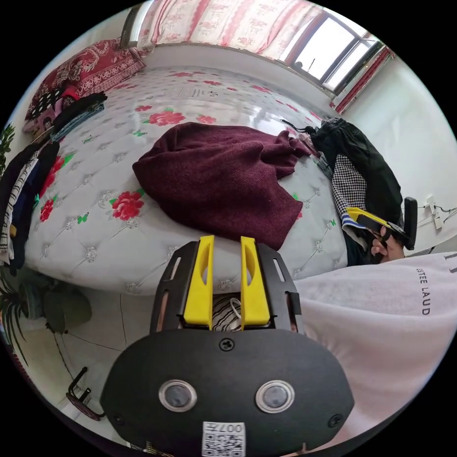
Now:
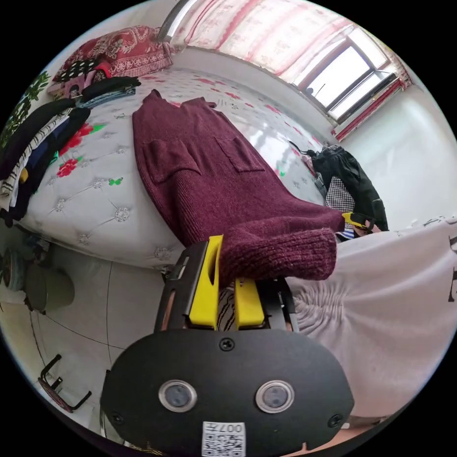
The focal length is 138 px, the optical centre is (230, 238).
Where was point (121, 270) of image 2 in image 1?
hidden
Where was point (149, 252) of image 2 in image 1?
[123, 287]
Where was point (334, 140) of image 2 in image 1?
[334, 112]
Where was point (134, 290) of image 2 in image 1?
[144, 300]
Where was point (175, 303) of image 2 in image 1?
on the gripper
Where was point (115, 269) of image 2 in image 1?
hidden
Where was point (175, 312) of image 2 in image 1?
on the gripper
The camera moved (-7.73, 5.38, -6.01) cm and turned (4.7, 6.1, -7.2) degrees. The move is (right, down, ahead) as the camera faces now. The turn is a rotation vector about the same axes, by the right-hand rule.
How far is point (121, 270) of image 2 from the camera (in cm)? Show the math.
Same point in image 1: hidden, so can't triangulate
Estimated depth ≈ 66.4 cm
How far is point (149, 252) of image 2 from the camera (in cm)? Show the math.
Same point in image 1: (123, 287)
Lens distortion: too large to triangulate
Estimated depth ≈ 22.8 cm
